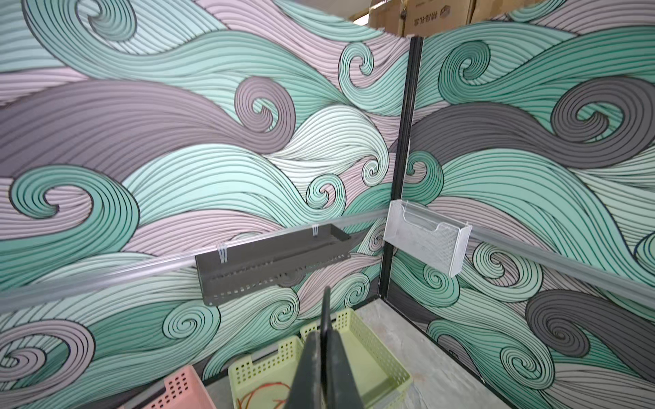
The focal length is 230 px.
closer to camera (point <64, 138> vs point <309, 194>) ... point <64, 138>
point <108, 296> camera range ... 52 centimeters
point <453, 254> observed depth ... 68 centimeters
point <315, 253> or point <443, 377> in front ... point <315, 253>
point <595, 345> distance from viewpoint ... 53 centimeters
